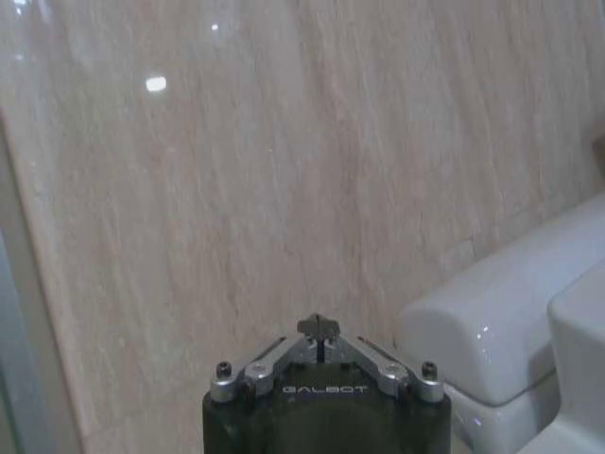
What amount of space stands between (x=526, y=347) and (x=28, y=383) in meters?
0.456

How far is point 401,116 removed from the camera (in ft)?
1.484

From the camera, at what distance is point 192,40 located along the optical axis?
35.6cm

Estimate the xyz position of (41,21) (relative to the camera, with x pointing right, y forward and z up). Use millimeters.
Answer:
(-271, 309, 160)

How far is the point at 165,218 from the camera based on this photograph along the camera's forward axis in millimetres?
338

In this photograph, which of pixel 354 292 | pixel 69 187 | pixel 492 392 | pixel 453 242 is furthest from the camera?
pixel 453 242

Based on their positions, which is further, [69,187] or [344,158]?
[344,158]

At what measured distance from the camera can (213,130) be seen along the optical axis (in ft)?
1.178

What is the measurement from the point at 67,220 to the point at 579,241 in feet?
1.760

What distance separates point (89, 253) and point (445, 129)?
0.495 meters

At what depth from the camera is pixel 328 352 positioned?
158 mm

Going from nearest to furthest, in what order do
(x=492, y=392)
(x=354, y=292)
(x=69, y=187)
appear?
(x=492, y=392)
(x=69, y=187)
(x=354, y=292)

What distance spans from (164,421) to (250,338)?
111 millimetres

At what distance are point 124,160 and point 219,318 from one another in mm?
166

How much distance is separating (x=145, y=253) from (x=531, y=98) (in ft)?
2.182

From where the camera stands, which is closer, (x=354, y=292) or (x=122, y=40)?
(x=122, y=40)

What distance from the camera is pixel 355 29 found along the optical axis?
43.1 cm

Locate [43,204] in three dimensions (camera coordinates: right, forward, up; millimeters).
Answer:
(-263, 303, 20)

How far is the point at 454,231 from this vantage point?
1.569 feet

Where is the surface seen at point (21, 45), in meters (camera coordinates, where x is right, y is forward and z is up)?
(-0.285, 0.303, 0.139)

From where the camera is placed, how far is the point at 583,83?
0.617 meters

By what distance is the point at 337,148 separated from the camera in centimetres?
41.3

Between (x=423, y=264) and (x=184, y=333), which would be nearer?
(x=184, y=333)
